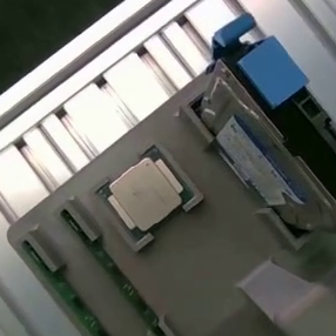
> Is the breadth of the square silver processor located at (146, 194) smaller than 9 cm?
yep
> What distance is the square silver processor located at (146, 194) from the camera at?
33.7 cm
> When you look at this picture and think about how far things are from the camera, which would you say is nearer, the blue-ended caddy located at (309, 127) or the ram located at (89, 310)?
the blue-ended caddy
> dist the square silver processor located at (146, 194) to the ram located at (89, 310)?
9.7 cm
